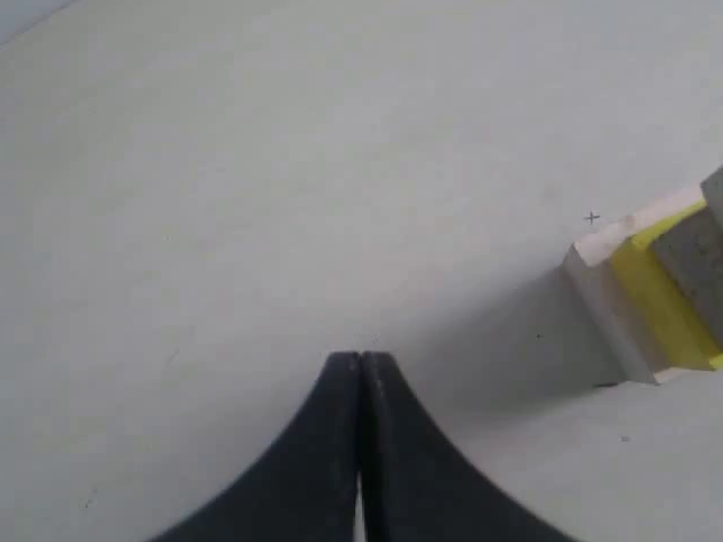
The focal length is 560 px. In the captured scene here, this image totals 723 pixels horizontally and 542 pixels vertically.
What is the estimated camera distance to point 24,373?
0.467m

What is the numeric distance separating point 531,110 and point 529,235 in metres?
0.090

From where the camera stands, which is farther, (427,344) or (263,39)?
(263,39)

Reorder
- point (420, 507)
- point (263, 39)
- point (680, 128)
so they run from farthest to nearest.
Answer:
point (263, 39) → point (680, 128) → point (420, 507)

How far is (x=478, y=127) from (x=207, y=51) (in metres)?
0.240

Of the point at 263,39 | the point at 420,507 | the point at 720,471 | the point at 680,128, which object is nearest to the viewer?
the point at 420,507

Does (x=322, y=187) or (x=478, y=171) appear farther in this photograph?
(x=322, y=187)

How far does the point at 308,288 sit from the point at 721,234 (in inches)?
11.16

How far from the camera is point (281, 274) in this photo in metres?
0.422

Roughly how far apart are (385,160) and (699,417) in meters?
0.258

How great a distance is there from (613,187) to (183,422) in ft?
1.132

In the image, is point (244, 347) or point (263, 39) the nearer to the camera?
point (244, 347)

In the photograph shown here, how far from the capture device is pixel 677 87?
369mm

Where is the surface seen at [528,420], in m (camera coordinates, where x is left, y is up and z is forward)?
(-0.105, -0.094, 0.362)

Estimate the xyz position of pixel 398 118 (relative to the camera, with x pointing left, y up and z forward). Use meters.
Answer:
(-0.027, 0.115, 0.417)

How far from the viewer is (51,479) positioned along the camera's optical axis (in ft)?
1.460

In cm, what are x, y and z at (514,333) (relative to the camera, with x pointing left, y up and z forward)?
(-10.0, -4.1, 37.2)

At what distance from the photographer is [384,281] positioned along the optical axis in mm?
400

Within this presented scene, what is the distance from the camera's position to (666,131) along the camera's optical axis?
1.203 ft

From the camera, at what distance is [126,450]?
43.2 cm

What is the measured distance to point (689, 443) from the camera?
0.337 m

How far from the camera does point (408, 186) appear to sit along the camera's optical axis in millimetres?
406

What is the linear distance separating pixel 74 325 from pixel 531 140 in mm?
382
